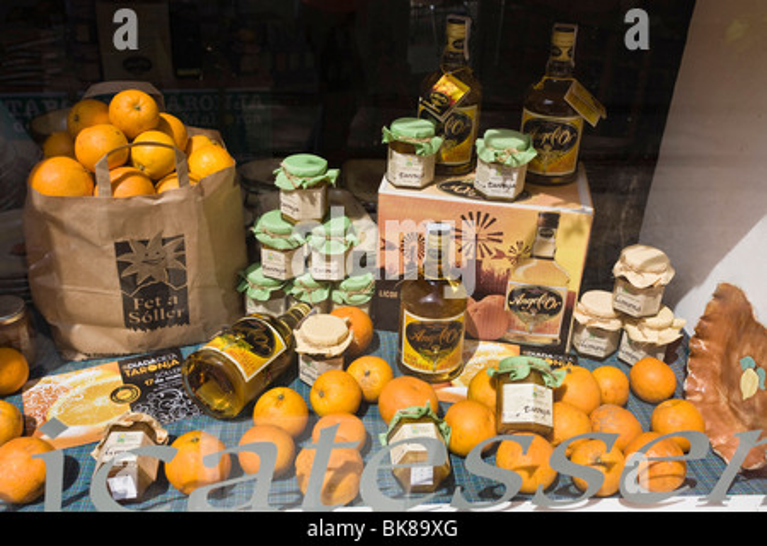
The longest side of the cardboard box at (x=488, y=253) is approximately 0.3 meters.
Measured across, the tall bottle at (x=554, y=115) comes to 0.1 meters.
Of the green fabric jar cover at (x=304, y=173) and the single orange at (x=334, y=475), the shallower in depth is the single orange.
